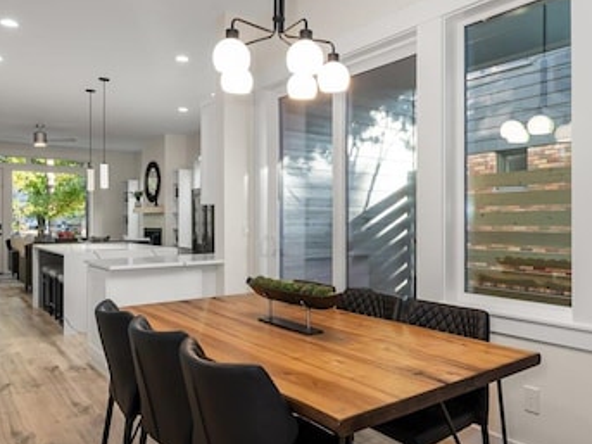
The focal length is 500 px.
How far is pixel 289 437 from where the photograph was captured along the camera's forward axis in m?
1.30

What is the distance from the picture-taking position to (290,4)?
13.1 ft

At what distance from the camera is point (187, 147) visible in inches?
403

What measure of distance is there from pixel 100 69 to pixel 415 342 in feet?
17.4

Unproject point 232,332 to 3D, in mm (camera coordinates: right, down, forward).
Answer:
(-257, 456, 2117)

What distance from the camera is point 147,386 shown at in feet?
6.01

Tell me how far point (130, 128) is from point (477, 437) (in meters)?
8.47

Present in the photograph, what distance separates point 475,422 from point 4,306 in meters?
7.02

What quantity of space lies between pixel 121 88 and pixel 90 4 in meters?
2.69

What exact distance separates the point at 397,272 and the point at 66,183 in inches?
417

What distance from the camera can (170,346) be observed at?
1615 mm

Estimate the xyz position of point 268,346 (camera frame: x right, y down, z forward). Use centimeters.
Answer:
(-10, 46, 187)

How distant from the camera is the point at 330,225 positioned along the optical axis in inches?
147

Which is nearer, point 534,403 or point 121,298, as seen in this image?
point 534,403

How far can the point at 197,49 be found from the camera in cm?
510

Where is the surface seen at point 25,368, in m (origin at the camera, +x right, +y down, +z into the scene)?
(-2.17, 1.18, 4.24)

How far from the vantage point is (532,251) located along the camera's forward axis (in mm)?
2421

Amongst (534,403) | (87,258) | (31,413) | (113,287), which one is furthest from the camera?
(87,258)

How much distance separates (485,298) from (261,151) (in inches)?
91.6

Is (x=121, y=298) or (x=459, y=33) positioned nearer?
(x=459, y=33)

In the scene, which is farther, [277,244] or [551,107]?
[277,244]

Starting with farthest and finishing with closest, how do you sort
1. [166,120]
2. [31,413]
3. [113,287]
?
[166,120] → [113,287] → [31,413]

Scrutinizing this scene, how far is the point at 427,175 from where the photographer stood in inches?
110
